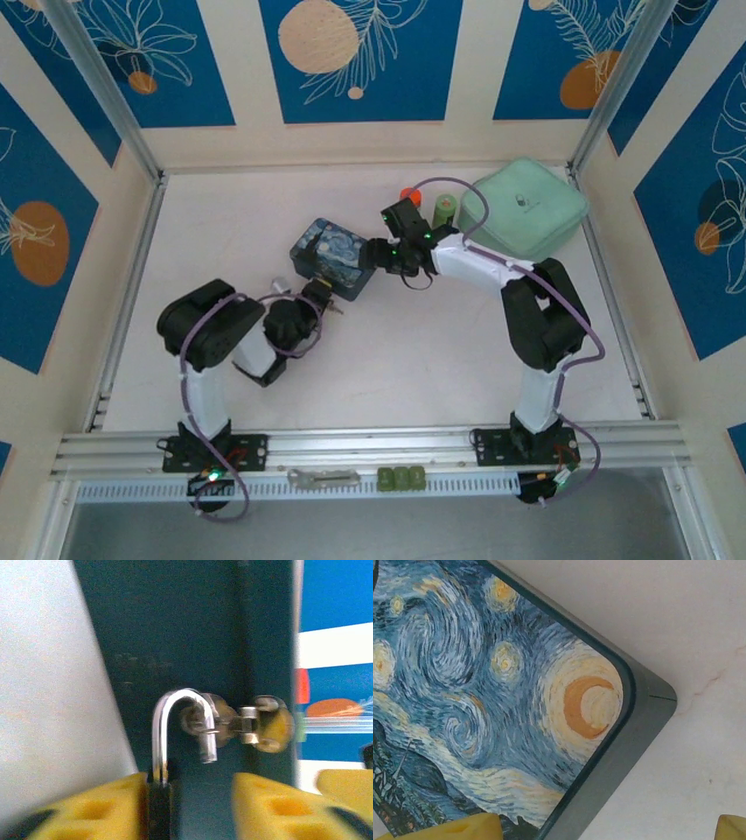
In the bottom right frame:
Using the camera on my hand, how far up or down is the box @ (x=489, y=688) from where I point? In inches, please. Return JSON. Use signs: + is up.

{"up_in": 1.2}

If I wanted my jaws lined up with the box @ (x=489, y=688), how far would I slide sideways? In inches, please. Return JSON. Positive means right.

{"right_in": -1.8}

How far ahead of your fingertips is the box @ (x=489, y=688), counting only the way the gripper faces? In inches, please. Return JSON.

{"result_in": 1.5}

